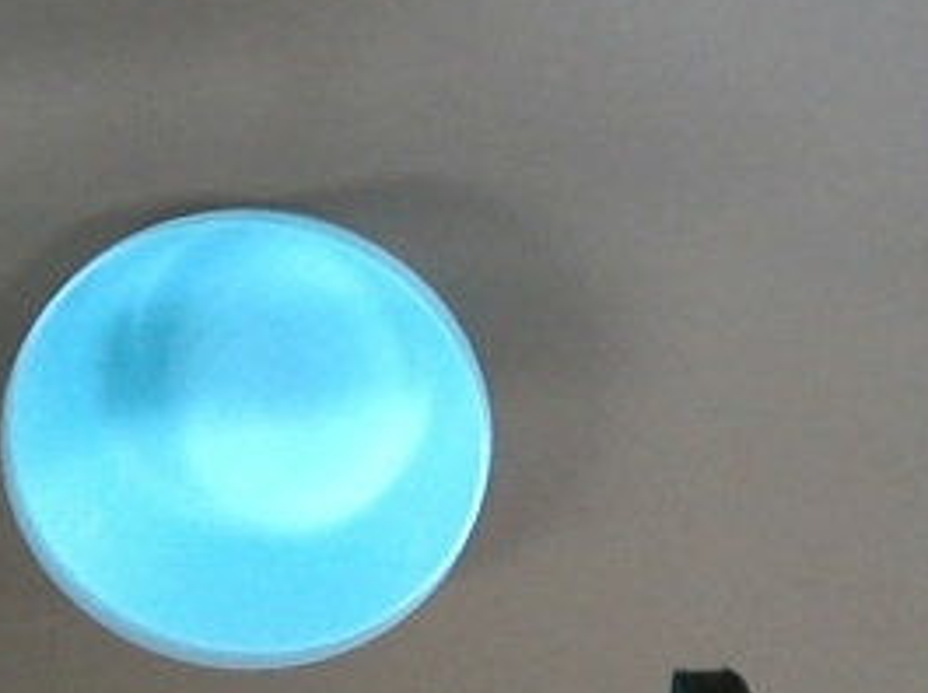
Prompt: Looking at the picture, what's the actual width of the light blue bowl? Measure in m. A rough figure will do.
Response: 0.12 m.

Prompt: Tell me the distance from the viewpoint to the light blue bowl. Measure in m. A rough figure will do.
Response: 0.37 m.

